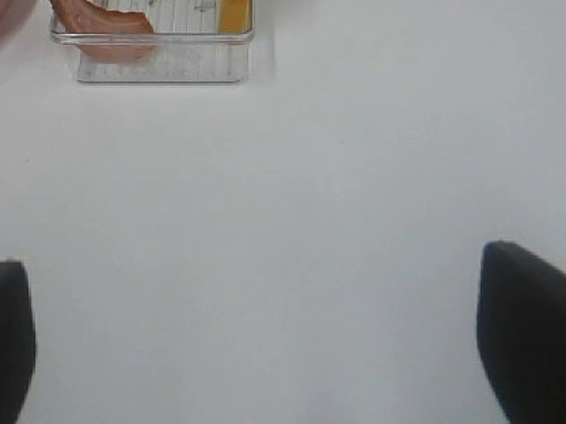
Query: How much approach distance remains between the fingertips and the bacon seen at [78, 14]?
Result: 34.9 centimetres
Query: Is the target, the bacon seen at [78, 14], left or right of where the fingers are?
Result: left
